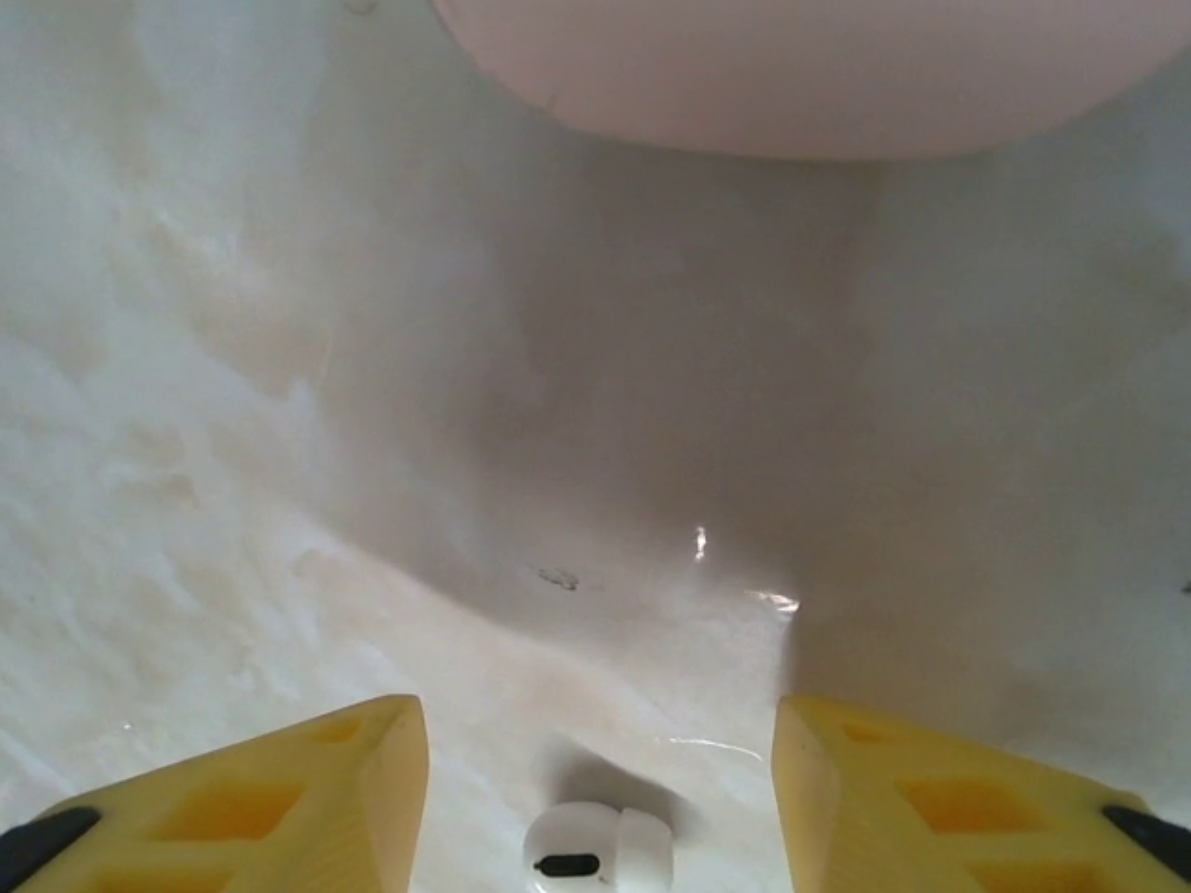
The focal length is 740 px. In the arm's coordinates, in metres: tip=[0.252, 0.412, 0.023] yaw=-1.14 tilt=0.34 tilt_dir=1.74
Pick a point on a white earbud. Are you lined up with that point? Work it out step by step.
White earbud: pixel (585, 847)
Spot straight below the gripper: (627, 673)
Offset right in the image ≈ -0.004 m
Offset up in the image ≈ -0.028 m
Image right, in the arm's axes = (cos(yaw), sin(yaw)) = (cos(-1.14), sin(-1.14)) = (0.418, -0.909)
Image up, in the arm's axes = (-sin(yaw), cos(yaw)) = (0.909, 0.418)
Move = offset right × image right + offset up × image up = -0.004 × (0.418, -0.909) + (-0.028) × (0.909, 0.418) = (-0.027, -0.008) m
Goal = tip + move = (0.252, 0.412) + (-0.027, -0.008) = (0.225, 0.404) m
Length of the move = √((-0.027)² + (-0.008)²) = 0.028 m
Lined up (within 0.02 m)? 0.028 ≥ 0.02, so no
